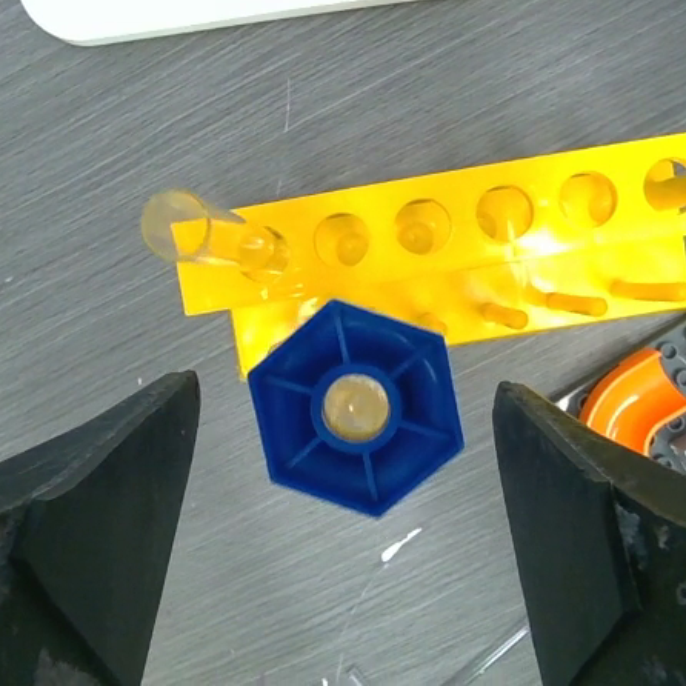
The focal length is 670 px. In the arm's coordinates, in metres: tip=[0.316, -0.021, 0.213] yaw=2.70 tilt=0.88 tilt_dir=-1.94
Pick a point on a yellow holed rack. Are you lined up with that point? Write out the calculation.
Yellow holed rack: at (525, 246)
Spot straight below the gripper: (346, 388)
Error right in the image ≈ 0.059 m
Error up in the image ≈ 0.044 m
Image right, in the arm's axes = (cos(yaw), sin(yaw)) = (cos(2.70), sin(2.70)) = (-0.904, 0.427)
Image up, in the arm's axes = (-sin(yaw), cos(yaw)) = (-0.427, -0.904)
Move = error right × image right + error up × image up = 0.059 × (-0.904, 0.427) + 0.044 × (-0.427, -0.904) = (-0.072, -0.015) m
Target = tip + move = (0.316, -0.021) + (-0.072, -0.015) = (0.244, -0.036) m
Length of the move = √((-0.072)² + (-0.015)²) = 0.074 m
Lined up (within 0.02 m)? 0.074 ≥ 0.02, so no
